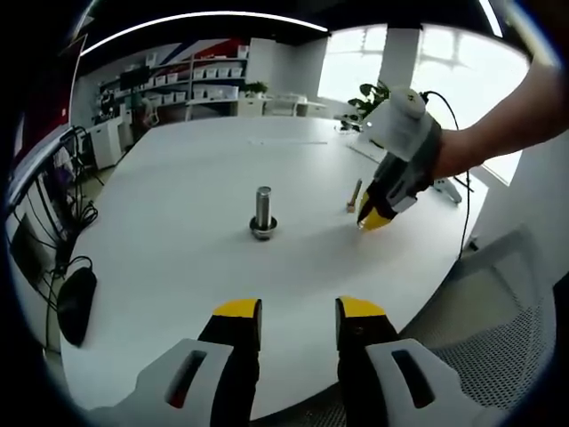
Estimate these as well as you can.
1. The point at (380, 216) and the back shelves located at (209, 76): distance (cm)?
581.0
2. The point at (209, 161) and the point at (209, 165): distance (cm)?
2.3
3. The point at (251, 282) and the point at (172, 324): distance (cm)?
10.2
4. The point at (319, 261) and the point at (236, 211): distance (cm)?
15.1
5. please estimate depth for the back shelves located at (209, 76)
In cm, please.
375.0
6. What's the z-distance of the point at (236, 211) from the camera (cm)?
29.0
